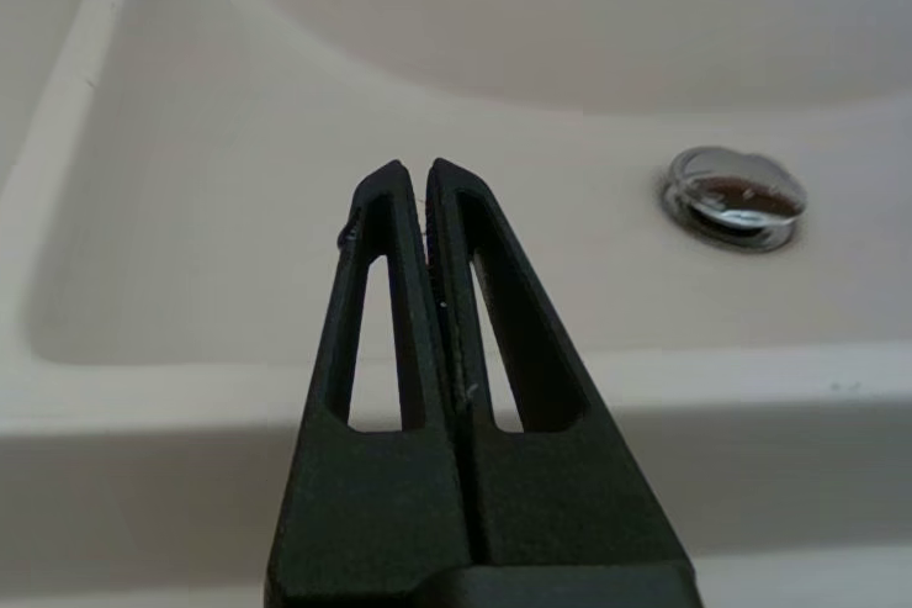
Question: In terms of width, is the chrome drain plug at (732, 197) smaller than 3 centimeters?
[1] No [2] Yes
Answer: [1] No

Question: what's the camera-frame offset from the chrome drain plug at (732, 197) to the cream sink basin at (297, 141) (left/right, up/down, forward/back)?
[1] right by 21.3 centimeters, up by 2.6 centimeters, back by 1.1 centimeters [2] right by 21.3 centimeters, down by 2.6 centimeters, back by 1.1 centimeters [3] left by 21.3 centimeters, down by 2.6 centimeters, back by 1.1 centimeters [4] left by 21.3 centimeters, up by 2.6 centimeters, back by 1.1 centimeters
Answer: [4] left by 21.3 centimeters, up by 2.6 centimeters, back by 1.1 centimeters

